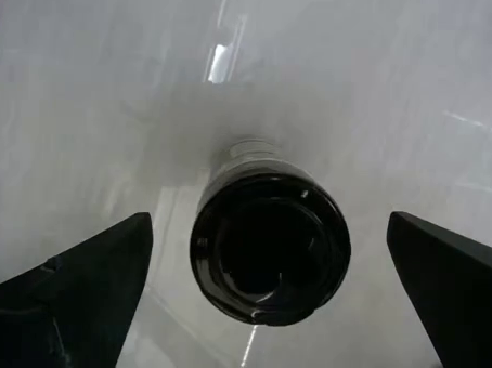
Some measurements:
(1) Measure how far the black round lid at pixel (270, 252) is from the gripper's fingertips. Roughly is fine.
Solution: 2 cm
